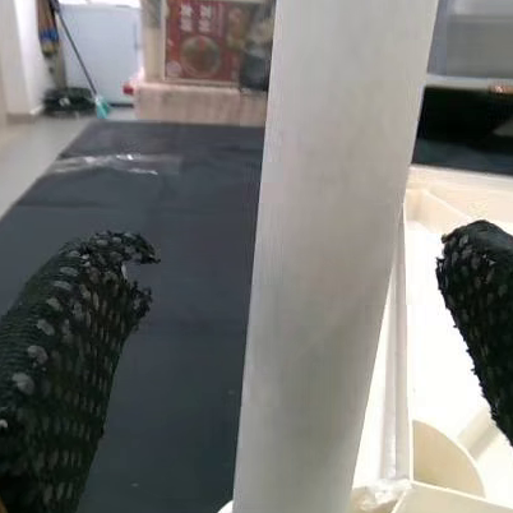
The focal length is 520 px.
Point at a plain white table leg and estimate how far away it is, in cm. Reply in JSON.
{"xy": [326, 209], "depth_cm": 11.1}
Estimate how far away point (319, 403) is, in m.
0.128
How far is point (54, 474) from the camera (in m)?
0.064
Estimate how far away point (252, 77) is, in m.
1.190
